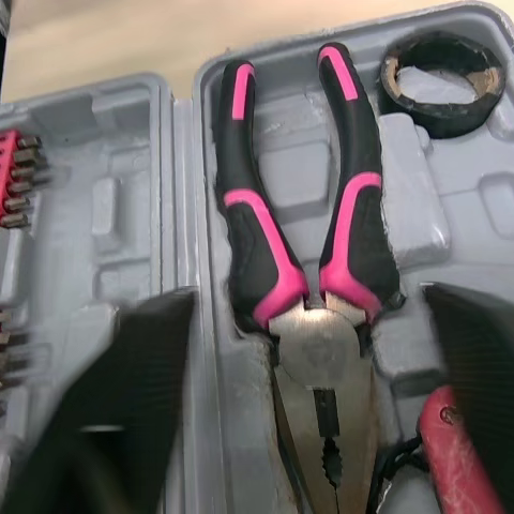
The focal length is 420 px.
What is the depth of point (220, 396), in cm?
11.3
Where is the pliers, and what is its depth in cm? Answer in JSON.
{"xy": [326, 407], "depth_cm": 11.2}
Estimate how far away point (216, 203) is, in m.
0.143
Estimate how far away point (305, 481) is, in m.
0.106
